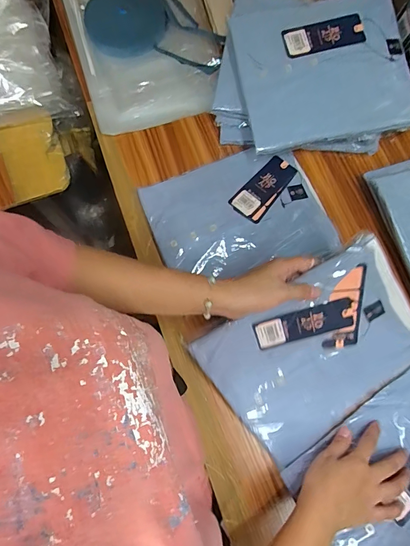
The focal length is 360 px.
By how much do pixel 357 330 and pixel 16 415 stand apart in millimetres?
397

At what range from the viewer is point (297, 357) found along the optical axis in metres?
0.458

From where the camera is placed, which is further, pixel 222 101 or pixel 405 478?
pixel 222 101

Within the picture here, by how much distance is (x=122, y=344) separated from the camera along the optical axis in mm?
247

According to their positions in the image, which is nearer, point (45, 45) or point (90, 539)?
point (90, 539)

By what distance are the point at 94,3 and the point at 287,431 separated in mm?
762

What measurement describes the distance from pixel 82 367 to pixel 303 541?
12.19 inches

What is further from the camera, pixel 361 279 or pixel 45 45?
pixel 45 45

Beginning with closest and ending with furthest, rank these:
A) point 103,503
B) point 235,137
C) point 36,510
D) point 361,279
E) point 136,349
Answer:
1. point 36,510
2. point 103,503
3. point 136,349
4. point 361,279
5. point 235,137

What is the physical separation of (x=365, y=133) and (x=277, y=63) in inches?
6.63

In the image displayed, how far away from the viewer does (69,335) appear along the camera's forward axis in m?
0.216

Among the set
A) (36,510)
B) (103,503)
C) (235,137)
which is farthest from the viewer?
(235,137)

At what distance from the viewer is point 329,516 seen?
0.377 metres

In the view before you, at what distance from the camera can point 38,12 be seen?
1.933 feet

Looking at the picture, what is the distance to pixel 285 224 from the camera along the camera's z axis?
53.7 centimetres

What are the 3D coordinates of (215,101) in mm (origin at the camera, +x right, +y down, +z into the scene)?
(16, -265, 561)

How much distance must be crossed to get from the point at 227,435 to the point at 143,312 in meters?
0.224

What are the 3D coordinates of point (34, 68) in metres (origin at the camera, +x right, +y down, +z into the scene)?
(-0.265, -0.317, 0.561)

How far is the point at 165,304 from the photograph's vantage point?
38.1 centimetres

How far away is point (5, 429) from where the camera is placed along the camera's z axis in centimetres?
16.7

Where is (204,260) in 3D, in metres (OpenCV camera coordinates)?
(-0.001, -0.018, 0.522)

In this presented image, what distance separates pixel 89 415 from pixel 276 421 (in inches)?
13.02

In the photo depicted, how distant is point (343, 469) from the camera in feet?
1.342
